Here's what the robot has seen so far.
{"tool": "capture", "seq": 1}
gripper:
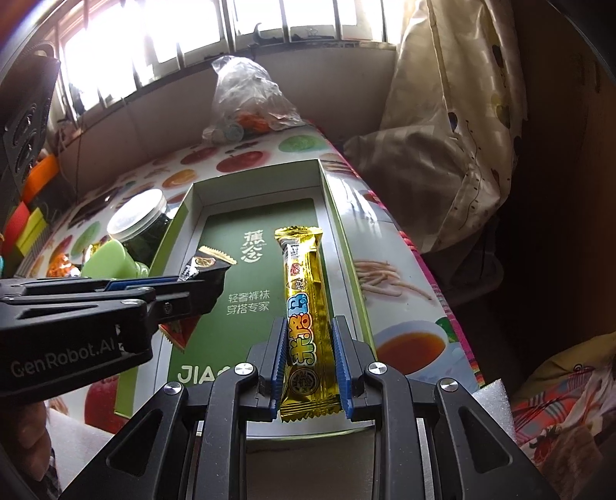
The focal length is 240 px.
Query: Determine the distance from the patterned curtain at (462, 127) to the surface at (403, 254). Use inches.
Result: I get 15.3 inches.
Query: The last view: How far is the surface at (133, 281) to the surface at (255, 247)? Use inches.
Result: Close to 4.5 inches.
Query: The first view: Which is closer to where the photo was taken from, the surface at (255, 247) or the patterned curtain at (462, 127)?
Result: The surface at (255, 247) sits closer.
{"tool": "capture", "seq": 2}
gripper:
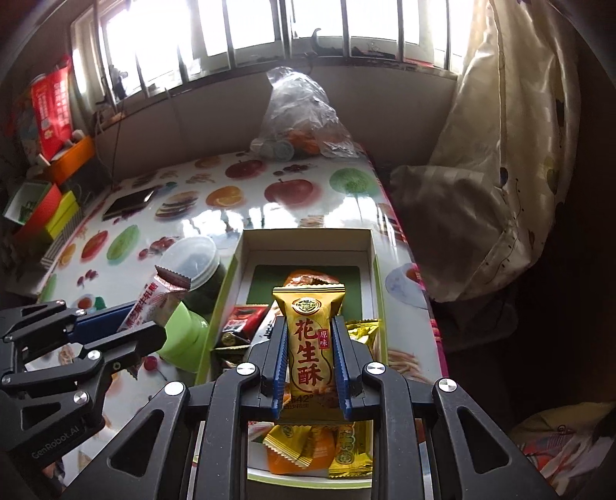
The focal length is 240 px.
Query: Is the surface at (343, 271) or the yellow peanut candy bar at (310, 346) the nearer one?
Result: Going with the yellow peanut candy bar at (310, 346).
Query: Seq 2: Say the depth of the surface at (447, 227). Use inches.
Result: I'd say 18.5 inches.
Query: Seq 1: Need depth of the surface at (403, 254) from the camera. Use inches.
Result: Depth: 7.2 inches.
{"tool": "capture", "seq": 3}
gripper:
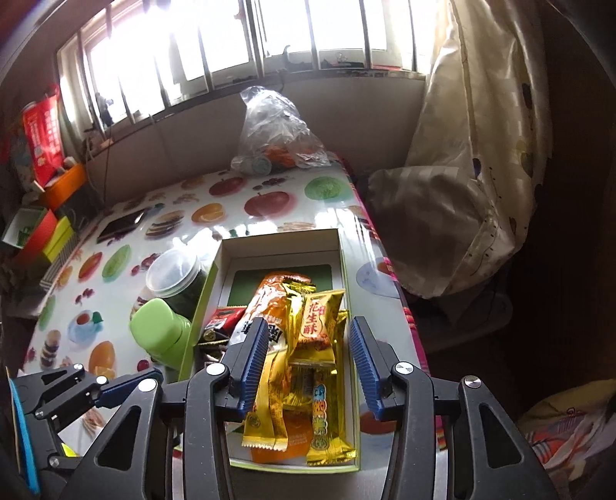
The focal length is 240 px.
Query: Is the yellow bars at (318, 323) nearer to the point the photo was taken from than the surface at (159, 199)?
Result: Yes.
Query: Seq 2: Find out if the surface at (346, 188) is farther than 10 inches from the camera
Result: Yes.
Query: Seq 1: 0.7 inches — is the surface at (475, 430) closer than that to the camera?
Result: No.
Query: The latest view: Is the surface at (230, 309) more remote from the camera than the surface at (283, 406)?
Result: Yes.
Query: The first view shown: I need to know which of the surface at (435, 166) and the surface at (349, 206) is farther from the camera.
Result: Looks like the surface at (435, 166).
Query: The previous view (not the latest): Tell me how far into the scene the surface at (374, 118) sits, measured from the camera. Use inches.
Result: 20.0 inches.
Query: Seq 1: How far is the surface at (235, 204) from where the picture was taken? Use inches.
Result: It's roughly 10.1 inches from the lens.
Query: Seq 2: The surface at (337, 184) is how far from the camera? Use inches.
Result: Estimated at 15.3 inches.
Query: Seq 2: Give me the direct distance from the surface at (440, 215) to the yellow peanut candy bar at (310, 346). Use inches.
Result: 19.7 inches
